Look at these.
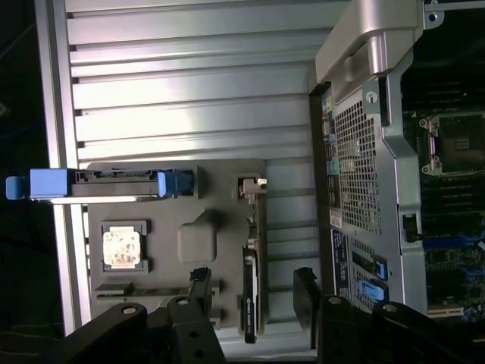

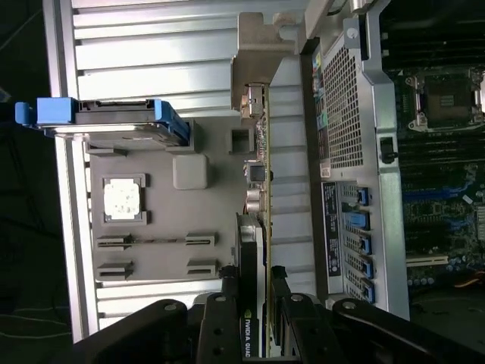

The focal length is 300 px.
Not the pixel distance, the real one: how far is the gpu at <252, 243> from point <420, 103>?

I get 34.1 cm.

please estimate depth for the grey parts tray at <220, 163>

I'd estimate 38.6 cm.

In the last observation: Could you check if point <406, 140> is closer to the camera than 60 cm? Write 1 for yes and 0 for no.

1

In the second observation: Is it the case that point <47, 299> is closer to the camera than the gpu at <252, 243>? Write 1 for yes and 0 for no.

0

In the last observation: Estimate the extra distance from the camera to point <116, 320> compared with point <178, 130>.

It's 9.8 cm farther away.

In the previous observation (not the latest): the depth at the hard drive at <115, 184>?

About 21.6 cm from the camera.

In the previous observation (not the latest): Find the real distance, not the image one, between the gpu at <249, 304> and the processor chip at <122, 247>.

16.5 cm or so.

